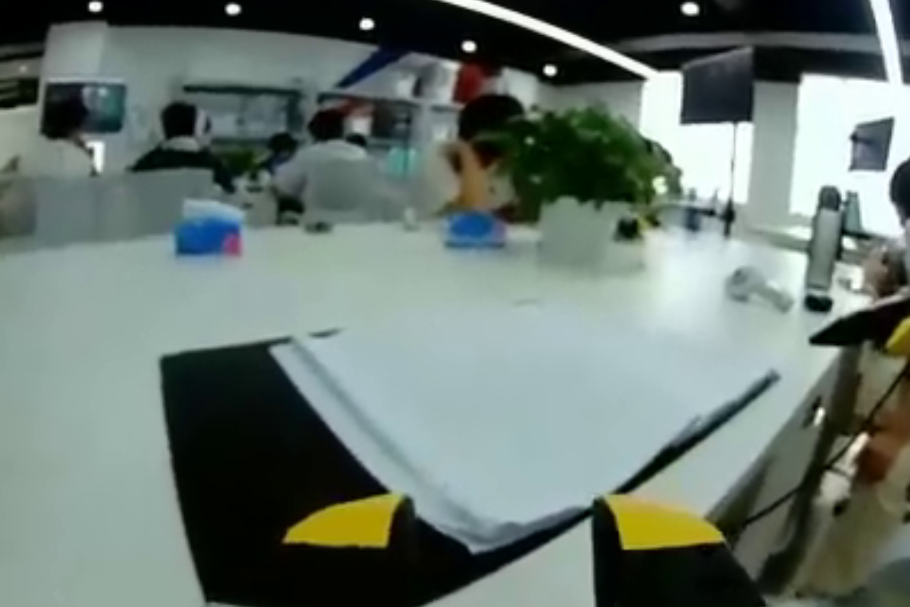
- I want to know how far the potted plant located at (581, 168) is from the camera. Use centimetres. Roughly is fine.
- I'd estimate 85 cm.
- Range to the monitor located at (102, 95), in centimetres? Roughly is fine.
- Maybe 211 cm.
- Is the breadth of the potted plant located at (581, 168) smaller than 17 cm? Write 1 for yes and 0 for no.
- 0
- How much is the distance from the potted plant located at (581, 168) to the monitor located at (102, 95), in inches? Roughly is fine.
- It's about 122 in.
